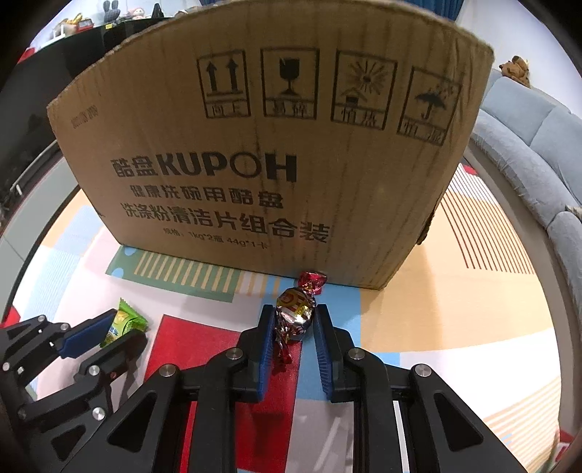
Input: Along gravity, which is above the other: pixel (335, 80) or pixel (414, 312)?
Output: Pixel (335, 80).
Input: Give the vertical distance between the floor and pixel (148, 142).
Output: 0.105 m.
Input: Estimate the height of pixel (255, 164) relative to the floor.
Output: 0.092 m.
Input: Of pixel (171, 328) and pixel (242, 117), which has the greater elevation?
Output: Pixel (242, 117).
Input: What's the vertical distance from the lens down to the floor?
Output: 0.137 m.
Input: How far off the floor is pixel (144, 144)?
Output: 0.105 m.
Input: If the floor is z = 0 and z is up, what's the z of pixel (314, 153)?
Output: 0.099 m.
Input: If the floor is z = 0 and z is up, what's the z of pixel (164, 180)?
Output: 0.082 m.
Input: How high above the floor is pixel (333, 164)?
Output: 0.095 m.
